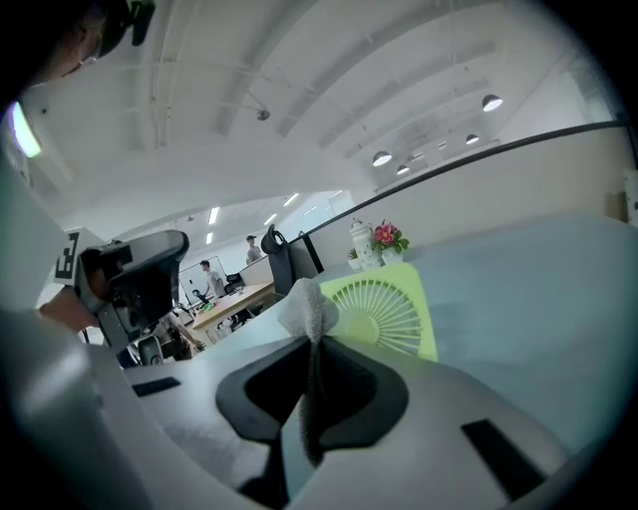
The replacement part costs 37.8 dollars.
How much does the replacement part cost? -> The replacement part costs 37.8 dollars.
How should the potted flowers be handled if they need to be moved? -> Lift gently by the pot
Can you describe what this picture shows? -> A gripper holds a piece of grey cloth over a light-coloured table with a yellow-green slatted object and some flowers, in a large white room with a few people in the background.
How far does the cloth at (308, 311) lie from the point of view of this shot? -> approximately 111 mm
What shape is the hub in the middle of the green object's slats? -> Round
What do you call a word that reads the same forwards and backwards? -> A palindrome
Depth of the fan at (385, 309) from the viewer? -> approximately 141 mm
